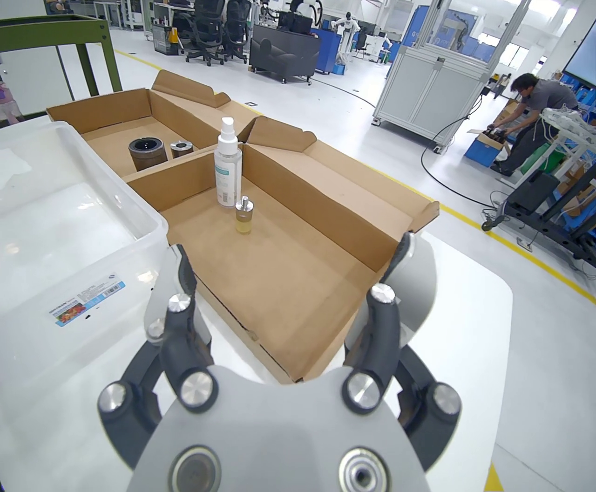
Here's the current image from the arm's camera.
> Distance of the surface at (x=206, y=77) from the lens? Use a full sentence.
The distance from the camera to the surface at (x=206, y=77) is 293 cm.
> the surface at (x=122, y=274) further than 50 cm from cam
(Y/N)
N
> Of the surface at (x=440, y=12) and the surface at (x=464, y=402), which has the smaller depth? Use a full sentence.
Looking at the surface at (x=440, y=12) and the surface at (x=464, y=402), the camera sits closer to the surface at (x=464, y=402).
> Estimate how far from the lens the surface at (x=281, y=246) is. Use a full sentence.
From the lens, the surface at (x=281, y=246) is about 35 cm away.
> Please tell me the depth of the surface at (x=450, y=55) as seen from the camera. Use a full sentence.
The surface at (x=450, y=55) has a depth from the camera of 208 cm.
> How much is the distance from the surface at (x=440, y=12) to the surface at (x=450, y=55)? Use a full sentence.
A straight line from the surface at (x=440, y=12) to the surface at (x=450, y=55) would be 50 cm long.
